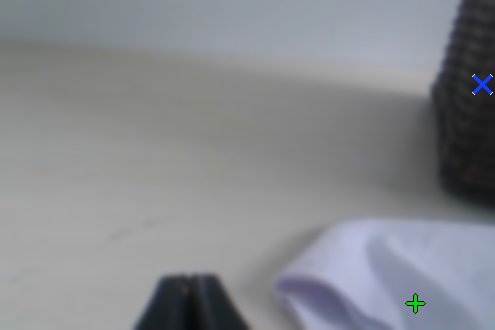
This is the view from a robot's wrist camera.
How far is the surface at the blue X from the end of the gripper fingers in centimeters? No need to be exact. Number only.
39

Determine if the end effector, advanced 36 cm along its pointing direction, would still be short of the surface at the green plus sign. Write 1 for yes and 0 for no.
0

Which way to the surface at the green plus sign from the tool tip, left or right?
right

